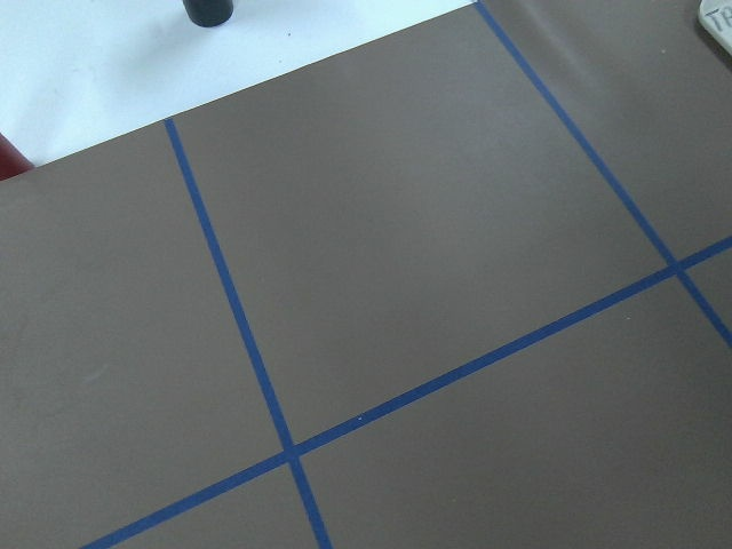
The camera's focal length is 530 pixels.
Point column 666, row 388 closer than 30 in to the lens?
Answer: yep
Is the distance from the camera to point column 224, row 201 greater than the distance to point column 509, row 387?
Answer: yep
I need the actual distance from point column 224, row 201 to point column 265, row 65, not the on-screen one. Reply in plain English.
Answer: About 10 in.
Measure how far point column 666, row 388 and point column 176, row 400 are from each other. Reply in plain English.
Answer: 17 in
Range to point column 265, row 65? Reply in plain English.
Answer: The depth is 28 in.
